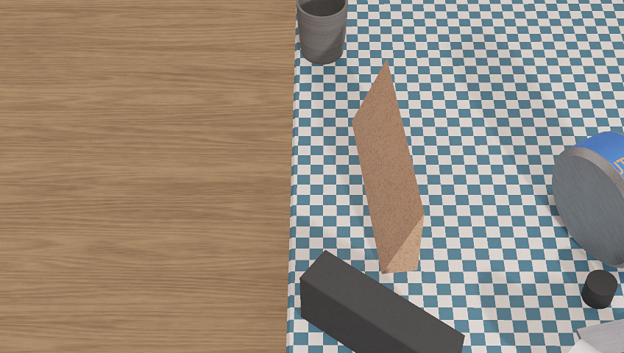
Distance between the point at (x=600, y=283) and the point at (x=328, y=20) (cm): 28
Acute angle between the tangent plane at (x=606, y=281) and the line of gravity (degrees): 90
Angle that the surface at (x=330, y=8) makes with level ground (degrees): 87
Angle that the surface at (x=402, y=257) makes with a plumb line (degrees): 0
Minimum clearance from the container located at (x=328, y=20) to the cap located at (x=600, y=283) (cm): 27
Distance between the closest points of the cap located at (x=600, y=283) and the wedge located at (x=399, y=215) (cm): 11
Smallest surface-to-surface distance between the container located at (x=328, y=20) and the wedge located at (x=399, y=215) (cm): 6
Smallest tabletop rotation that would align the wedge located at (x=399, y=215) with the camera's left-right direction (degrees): 83
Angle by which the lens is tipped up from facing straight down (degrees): 40
